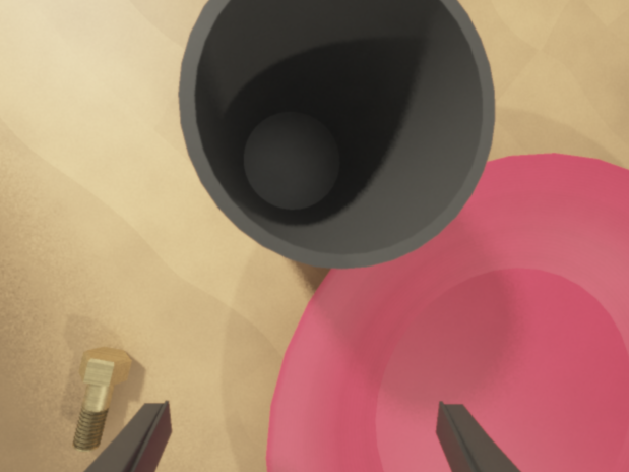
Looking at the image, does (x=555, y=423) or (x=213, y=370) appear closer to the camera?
(x=213, y=370)

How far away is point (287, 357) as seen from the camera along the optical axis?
152 millimetres

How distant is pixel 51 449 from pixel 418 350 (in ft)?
0.518

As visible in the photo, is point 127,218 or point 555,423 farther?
point 555,423

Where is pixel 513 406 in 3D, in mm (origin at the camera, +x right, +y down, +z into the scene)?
(95, 81, 194)

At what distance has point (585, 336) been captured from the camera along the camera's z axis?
0.653 feet

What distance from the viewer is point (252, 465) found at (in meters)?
0.177

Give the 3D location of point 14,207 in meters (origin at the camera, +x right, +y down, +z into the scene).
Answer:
(-0.115, -0.011, 0.154)

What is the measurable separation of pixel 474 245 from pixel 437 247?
0.019 m

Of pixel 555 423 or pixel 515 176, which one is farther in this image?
pixel 555 423

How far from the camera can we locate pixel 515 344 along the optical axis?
0.631 feet

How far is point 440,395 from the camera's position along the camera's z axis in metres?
0.187

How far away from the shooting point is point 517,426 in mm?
195

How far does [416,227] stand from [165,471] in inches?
6.11

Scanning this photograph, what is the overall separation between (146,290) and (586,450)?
0.224 meters

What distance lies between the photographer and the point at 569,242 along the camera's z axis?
0.188 m

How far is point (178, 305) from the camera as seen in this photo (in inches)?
6.59
